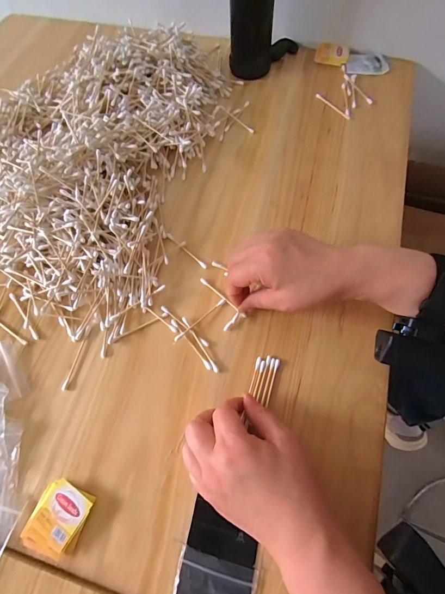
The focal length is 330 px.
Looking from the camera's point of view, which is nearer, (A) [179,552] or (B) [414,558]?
(B) [414,558]

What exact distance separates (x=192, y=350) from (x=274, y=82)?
0.465 meters

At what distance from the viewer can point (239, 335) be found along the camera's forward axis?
361mm

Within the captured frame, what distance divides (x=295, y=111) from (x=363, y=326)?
1.174 feet

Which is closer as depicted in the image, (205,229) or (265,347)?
(265,347)

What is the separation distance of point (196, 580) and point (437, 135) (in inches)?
31.55

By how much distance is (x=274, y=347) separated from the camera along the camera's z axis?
1.160 ft

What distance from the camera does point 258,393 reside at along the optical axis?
33.3 centimetres

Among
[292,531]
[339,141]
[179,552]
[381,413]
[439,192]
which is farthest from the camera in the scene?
[439,192]

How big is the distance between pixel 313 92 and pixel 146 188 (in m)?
0.318

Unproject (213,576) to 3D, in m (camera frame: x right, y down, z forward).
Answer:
(-0.007, 0.231, 0.272)

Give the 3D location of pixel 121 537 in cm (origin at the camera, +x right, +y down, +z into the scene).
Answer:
(-8.9, 21.2, 29.0)

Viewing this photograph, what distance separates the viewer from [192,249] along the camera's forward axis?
409 millimetres

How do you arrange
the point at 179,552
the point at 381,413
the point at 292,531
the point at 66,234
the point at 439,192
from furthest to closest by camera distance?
the point at 439,192 → the point at 66,234 → the point at 381,413 → the point at 179,552 → the point at 292,531

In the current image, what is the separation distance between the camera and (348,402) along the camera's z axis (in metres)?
0.326

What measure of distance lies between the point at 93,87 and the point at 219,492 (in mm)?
537

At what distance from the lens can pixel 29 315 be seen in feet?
1.236

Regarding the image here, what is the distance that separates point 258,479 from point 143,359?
0.565 feet

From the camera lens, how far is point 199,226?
1.385ft

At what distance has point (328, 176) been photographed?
0.457 meters

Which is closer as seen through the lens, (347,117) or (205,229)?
(205,229)

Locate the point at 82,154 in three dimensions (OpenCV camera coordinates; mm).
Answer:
(-173, -176, 407)

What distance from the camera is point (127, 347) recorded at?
1.183 ft
